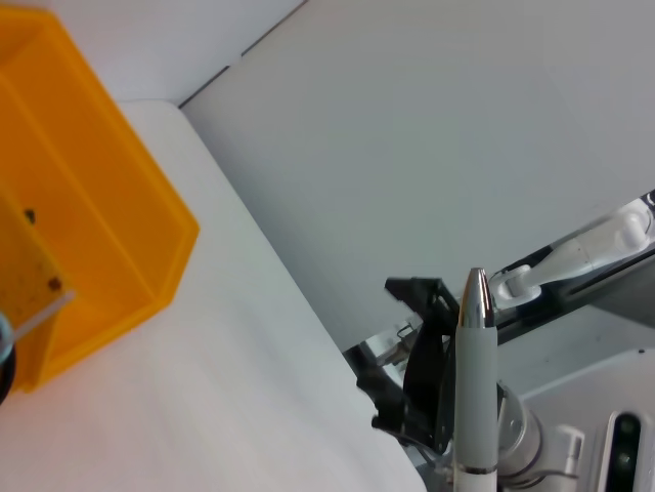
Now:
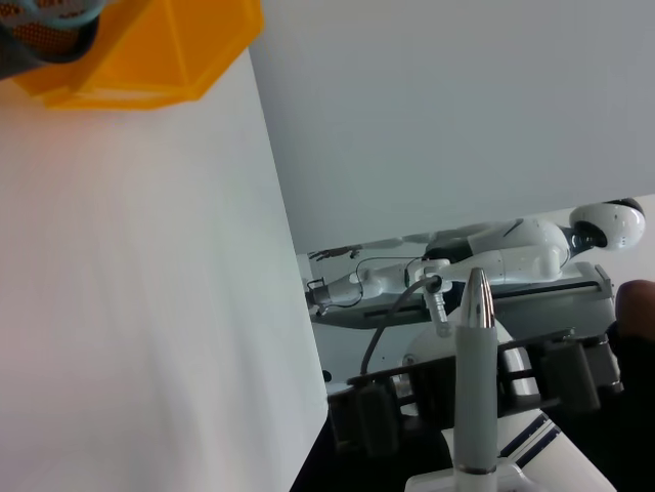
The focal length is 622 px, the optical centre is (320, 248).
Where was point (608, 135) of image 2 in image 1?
[595, 146]
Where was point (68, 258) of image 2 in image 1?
out of view
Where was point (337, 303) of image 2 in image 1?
hidden
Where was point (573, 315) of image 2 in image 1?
out of view
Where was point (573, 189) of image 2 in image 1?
[583, 205]
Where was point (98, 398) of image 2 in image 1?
out of view
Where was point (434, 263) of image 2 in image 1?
[514, 273]
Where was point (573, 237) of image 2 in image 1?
[649, 195]
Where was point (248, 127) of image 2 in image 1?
[253, 264]
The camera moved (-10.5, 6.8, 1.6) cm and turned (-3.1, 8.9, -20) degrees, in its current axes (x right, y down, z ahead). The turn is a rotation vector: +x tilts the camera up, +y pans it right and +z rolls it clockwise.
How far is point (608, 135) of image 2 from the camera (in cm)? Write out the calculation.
Match in image 1: (595, 146)
Lens distortion: small
With the camera's turn undone = (595, 146) rotated by (3.1, -8.9, 20) degrees = (512, 198)
Parallax in x = 512 − 608 = -96 px
Pixels from centre = 512 − 320 = 192 px
Depth = (focal length × move right − pixels from centre × move ahead) ÷ parallax = (622 × (-10.5) − 192 × 1.6) ÷ (-96) = (-6531 − 307.2) ÷ (-96) = -6838.2 ÷ (-96) = 71.2 cm
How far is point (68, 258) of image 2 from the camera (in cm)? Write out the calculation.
Match in image 1: out of view, so can't triangulate
Estimated depth ≈ 37.5 cm
